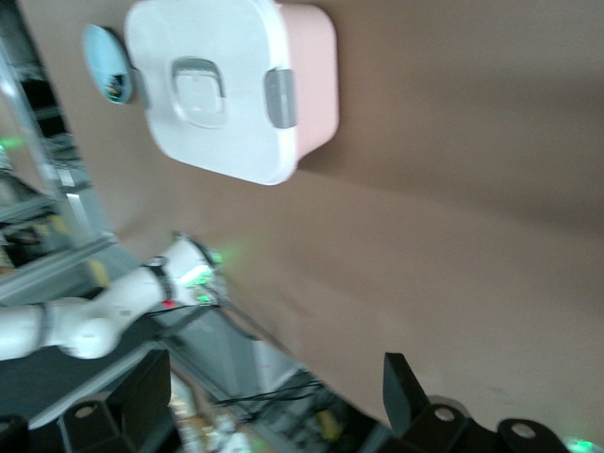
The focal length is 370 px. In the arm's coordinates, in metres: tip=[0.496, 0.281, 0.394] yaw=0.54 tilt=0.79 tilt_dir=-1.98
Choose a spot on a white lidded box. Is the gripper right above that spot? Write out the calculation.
White lidded box: pixel (226, 85)
Where the gripper would land: (505, 140)
Error right in the image ≈ -0.316 m
Error up in the image ≈ 0.048 m
Image right, in the arm's axes = (cos(yaw), sin(yaw)) = (cos(0.54), sin(0.54)) = (0.858, 0.514)
Image up, in the arm's axes = (-sin(yaw), cos(yaw)) = (-0.514, 0.858)
Move = error right × image right + error up × image up = -0.316 × (0.858, 0.514) + 0.048 × (-0.514, 0.858) = (-0.296, -0.121) m
New position = tip + move = (0.496, 0.281) + (-0.296, -0.121) = (0.200, 0.160) m
Length of the move = √((-0.296)² + (-0.121)²) = 0.320 m
Lined up (within 0.02 m)? 0.320 ≥ 0.02, so no
